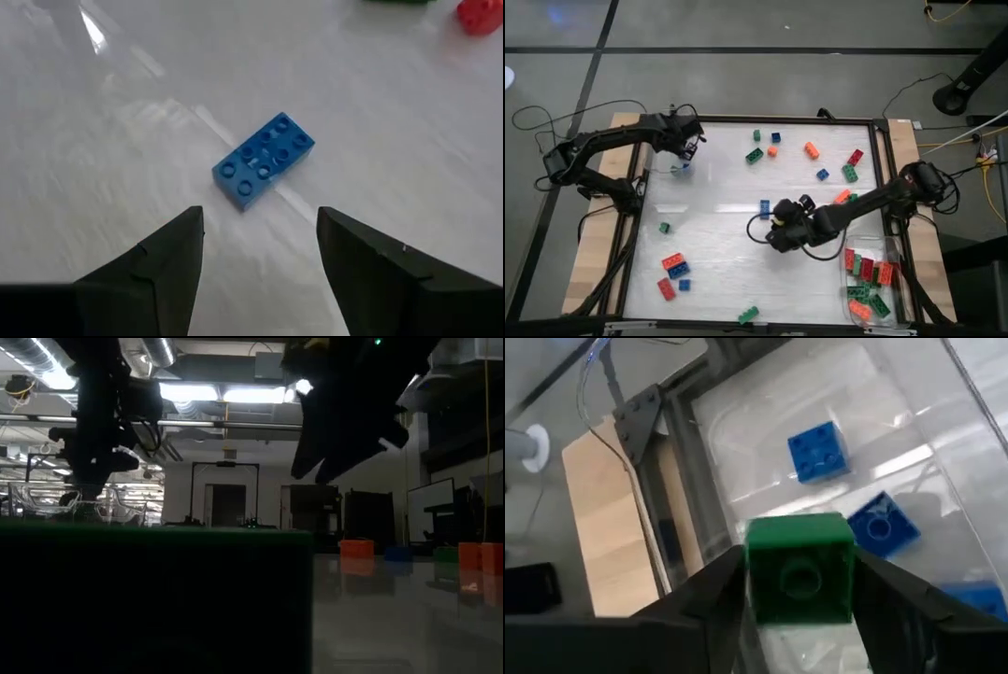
The left/right displacement of the long rectangular blue plastic brick at x=264, y=170 relative to the tool tip is 0.3in right.
In this image, the depth of the long rectangular blue plastic brick at x=264, y=170 is roughly 7.7in.
